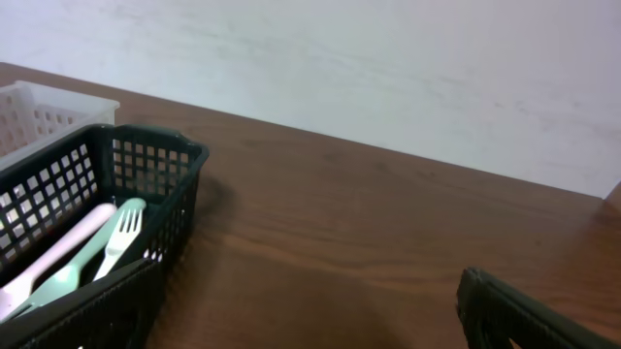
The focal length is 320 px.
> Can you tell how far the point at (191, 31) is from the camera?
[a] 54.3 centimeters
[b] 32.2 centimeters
a
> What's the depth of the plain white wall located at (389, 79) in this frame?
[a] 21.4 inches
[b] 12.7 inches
a
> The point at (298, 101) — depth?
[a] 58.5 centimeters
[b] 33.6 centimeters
a
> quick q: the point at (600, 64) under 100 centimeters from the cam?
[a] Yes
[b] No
a
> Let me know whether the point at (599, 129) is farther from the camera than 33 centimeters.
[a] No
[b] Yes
b
